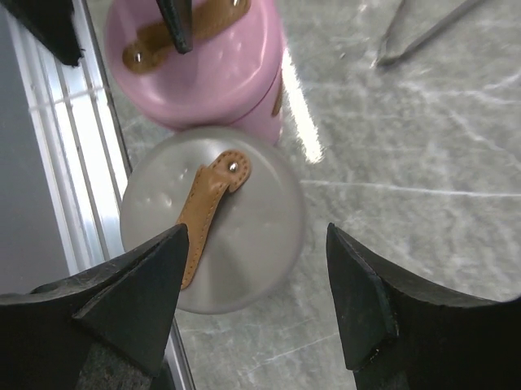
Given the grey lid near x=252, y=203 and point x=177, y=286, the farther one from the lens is the grey lid near x=252, y=203.
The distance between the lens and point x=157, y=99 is eighteen centimetres.
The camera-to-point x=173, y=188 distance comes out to eighteen centimetres.
